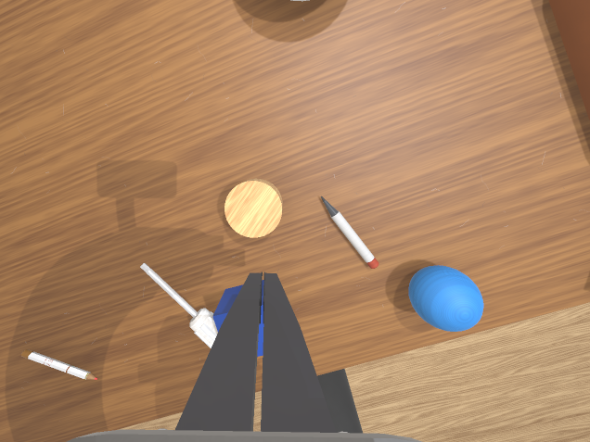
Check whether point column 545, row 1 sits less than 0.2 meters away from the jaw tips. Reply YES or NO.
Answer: NO
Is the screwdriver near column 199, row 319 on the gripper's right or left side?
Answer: left
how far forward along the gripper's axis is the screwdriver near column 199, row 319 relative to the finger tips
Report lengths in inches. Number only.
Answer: 3.9
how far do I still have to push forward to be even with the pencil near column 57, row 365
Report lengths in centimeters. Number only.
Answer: 12.5
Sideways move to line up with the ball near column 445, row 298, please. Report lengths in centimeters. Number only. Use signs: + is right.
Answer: +15.2
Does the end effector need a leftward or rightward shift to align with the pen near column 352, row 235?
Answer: right
